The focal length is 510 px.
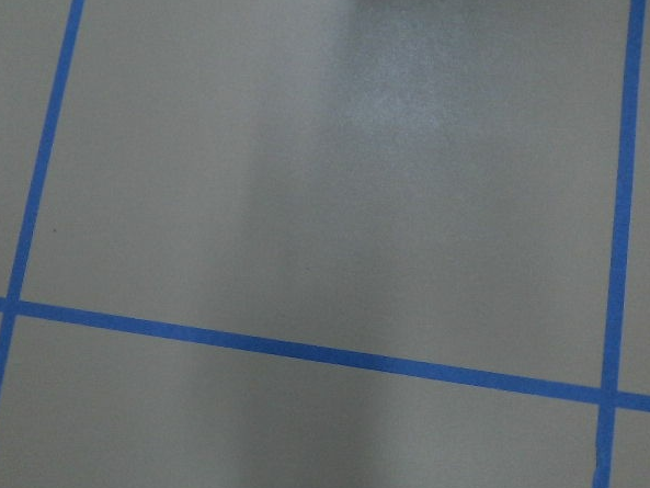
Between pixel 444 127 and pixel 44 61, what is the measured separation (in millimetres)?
298

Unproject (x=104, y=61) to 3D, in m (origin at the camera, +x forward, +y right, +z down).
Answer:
(0.371, -0.162, -0.134)

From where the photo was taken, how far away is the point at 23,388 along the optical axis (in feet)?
1.139

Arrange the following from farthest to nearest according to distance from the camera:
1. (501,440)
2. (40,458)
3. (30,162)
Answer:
1. (30,162)
2. (40,458)
3. (501,440)

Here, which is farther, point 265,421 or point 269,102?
point 269,102

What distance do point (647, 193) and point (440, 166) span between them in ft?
0.436

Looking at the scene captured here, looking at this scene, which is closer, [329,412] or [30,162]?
[329,412]

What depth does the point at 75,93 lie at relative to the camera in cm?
37.0

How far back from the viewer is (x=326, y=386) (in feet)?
1.085

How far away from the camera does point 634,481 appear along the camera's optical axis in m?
0.309

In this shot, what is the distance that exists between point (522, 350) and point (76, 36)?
1.266 feet

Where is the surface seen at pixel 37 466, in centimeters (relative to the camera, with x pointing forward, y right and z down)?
(34.0, -19.3, 15.0)

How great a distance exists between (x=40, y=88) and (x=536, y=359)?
0.396 m

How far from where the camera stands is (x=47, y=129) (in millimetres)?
368

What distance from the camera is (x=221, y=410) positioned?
334 millimetres

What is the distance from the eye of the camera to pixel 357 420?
327 mm

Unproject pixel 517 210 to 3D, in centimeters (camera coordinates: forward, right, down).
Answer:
(33.4, 12.7, -2.2)

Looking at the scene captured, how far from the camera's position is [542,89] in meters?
0.341

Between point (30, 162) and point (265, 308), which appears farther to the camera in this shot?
point (30, 162)

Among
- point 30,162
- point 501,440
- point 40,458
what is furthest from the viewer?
point 30,162

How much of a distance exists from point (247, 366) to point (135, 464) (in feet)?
0.320

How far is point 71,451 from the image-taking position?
33.9cm

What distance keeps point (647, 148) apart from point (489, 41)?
0.412 ft
